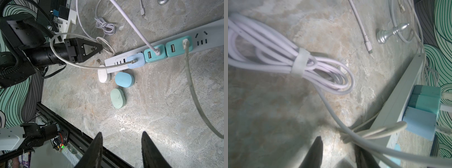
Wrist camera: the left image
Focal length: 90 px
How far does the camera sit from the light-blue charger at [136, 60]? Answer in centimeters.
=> 20.8 centimetres from the camera.
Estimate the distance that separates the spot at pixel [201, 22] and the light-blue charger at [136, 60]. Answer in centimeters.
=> Looks like 17.2 centimetres.
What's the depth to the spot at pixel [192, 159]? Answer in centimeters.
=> I'd estimate 19.8 centimetres.
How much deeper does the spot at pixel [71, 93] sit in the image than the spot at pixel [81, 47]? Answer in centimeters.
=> By about 19.0 centimetres.
